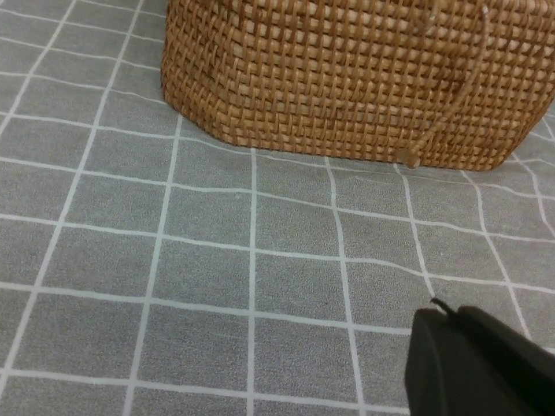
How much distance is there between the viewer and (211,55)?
0.30 metres

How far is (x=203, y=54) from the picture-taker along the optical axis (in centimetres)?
30.5

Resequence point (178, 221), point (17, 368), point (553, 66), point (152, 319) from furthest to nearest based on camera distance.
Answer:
point (553, 66)
point (178, 221)
point (152, 319)
point (17, 368)

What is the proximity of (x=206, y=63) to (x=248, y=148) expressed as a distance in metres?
0.06

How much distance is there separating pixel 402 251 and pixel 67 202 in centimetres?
18.6

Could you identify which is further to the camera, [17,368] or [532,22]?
[532,22]

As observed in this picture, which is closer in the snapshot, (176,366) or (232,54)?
(176,366)

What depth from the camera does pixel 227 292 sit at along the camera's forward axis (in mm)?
252

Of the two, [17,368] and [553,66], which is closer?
[17,368]

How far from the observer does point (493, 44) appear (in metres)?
0.30

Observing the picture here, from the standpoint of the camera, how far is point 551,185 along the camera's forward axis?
0.38 meters

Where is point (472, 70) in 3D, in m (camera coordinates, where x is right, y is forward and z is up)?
(0.109, 0.304, 0.077)

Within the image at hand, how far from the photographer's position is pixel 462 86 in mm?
310

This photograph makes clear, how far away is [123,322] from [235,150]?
14.0cm

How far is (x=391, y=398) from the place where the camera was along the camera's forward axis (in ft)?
0.77

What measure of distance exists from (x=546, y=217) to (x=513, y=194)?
25 mm

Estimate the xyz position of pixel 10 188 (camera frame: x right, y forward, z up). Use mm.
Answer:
(-139, 266, 10)

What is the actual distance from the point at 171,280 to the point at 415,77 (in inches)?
7.18

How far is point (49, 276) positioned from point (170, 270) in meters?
0.06

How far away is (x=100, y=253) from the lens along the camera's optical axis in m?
0.25

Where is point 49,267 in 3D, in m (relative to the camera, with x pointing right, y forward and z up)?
(-0.107, 0.239, -0.028)

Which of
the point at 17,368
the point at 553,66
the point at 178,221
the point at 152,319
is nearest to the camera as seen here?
the point at 17,368

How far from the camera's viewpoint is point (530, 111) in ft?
1.12
